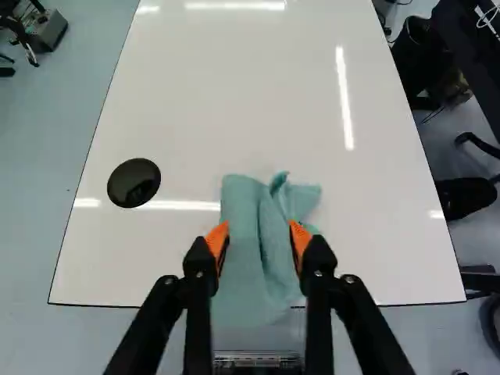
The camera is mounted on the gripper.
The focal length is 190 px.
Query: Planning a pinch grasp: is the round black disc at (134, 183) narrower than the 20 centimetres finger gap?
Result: Yes
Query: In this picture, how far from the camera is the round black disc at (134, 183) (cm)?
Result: 31 centimetres
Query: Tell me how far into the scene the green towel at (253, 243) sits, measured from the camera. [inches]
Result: 9 inches
